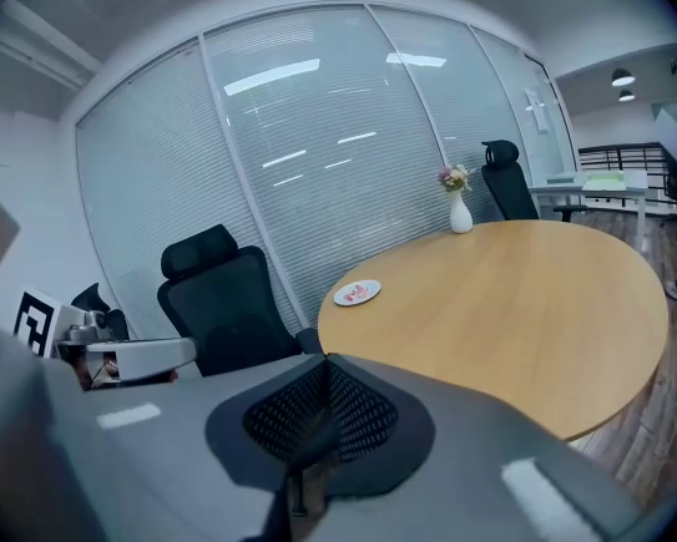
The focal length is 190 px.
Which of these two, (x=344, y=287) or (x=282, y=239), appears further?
(x=282, y=239)

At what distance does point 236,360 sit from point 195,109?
1260mm

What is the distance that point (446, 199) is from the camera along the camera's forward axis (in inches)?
38.54

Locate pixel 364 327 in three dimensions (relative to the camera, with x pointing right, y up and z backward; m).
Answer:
(0.060, -0.128, -0.422)

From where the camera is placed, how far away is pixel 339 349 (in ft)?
1.24

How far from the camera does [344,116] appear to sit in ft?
2.56

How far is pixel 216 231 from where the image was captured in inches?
28.35

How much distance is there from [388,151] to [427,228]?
469mm

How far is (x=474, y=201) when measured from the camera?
39.30 inches

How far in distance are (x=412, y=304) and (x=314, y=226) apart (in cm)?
62.2

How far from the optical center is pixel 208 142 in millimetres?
680

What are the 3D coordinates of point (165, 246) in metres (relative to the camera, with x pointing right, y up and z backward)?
(-0.895, 0.122, -0.748)

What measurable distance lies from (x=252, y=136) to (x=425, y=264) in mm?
956

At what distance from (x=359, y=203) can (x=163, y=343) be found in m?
0.92

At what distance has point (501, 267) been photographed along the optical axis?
415mm

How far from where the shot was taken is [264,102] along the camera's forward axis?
0.69 m

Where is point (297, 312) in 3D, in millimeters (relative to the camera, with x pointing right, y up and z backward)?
(-214, -218, -964)

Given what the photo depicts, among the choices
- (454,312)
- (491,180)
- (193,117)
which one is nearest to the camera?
(454,312)

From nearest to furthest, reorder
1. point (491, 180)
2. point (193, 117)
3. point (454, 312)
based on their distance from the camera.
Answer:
point (454, 312) < point (193, 117) < point (491, 180)

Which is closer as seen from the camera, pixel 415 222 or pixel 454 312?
pixel 454 312

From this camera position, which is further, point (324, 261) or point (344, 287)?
point (324, 261)

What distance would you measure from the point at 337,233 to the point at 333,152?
40.4 centimetres

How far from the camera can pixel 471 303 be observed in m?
0.35
